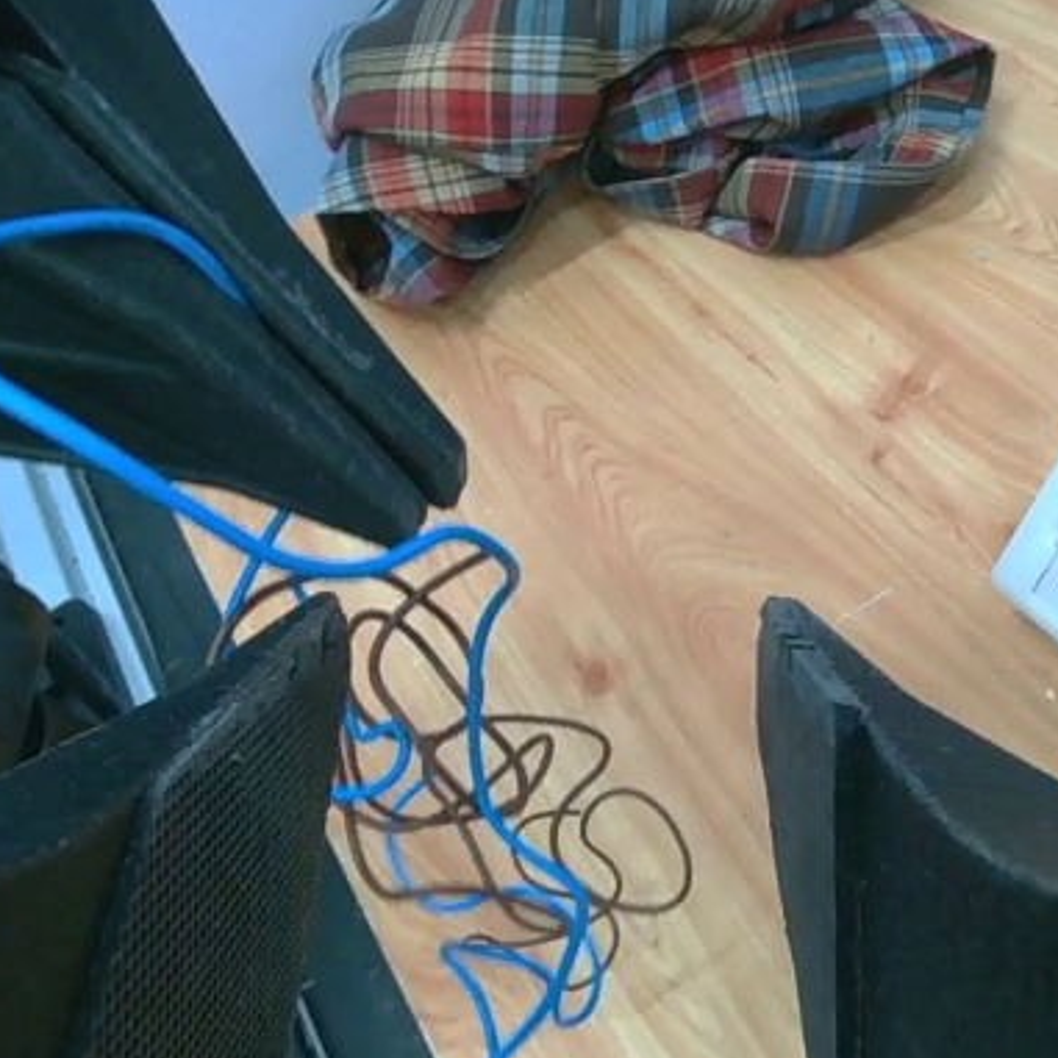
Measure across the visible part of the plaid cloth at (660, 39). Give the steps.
Actual size ≈ 27.6 cm
Opposite edges: (316, 85), (905, 7)
Size in the image = √((905 - 316)² + (85 - 7)²) = 594 px
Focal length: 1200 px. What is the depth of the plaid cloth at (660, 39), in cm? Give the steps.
Depth = focal length × actual size / size in the image = 1200 × 27.6 / 594 = 55.8 cm
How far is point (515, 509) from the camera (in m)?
0.508
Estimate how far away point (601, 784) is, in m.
0.428
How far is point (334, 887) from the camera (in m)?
0.438
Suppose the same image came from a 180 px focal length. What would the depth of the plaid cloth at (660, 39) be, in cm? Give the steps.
Depth = focal length × actual size / size in the image = 180 × 27.6 / 594 = 8.4 cm
